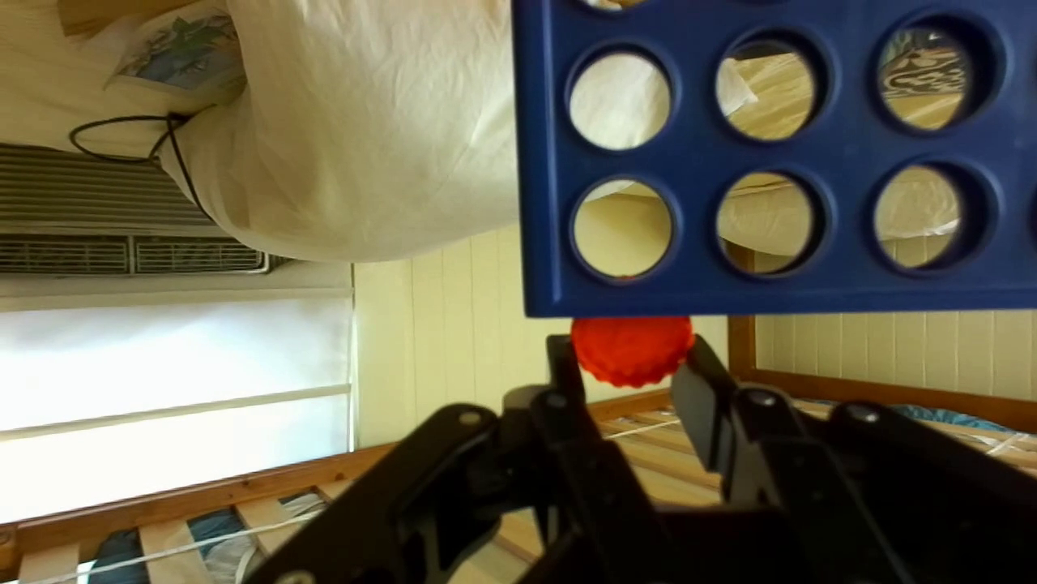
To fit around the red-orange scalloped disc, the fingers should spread 18 mm.
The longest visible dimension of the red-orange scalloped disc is 30 mm.
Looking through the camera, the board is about 143 mm away.
